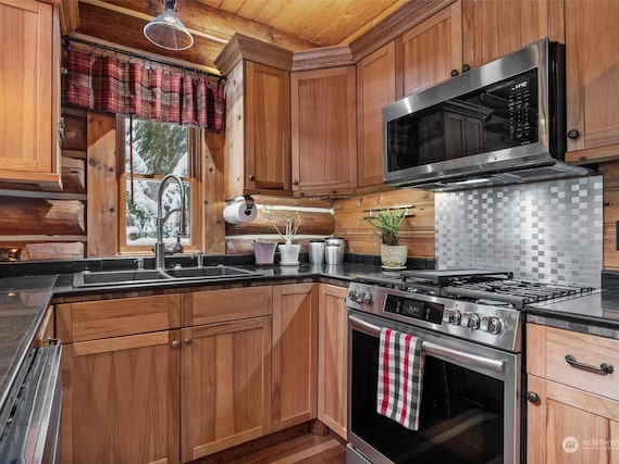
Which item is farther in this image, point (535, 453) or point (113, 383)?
point (113, 383)

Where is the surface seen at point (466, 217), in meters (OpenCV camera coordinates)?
(0.87, -0.08, 2.09)

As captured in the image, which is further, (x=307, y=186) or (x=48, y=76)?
(x=307, y=186)

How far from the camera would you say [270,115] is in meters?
2.43

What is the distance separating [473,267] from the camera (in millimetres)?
2040

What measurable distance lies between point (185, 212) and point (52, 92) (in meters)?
1.02

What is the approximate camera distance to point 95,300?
1519 mm

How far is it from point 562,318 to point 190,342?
1.48 m

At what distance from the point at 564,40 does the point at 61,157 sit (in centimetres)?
248

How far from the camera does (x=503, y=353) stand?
1216 mm

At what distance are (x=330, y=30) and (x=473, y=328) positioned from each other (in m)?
2.56

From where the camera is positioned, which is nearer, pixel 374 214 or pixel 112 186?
pixel 112 186

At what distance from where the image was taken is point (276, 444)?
2.07 metres

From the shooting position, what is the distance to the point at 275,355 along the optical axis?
2017mm

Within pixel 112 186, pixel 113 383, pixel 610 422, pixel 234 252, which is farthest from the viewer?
pixel 234 252

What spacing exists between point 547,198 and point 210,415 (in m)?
1.92

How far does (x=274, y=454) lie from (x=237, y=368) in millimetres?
536

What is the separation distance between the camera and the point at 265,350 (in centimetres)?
199

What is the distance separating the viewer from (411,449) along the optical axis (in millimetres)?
1537

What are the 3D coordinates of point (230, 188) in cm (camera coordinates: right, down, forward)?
(-55, -30, 250)

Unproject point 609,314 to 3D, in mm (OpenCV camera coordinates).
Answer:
(849, 234, 1077)

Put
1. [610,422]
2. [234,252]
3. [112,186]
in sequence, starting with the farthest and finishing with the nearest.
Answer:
[234,252], [112,186], [610,422]

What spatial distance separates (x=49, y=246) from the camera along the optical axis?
6.54ft
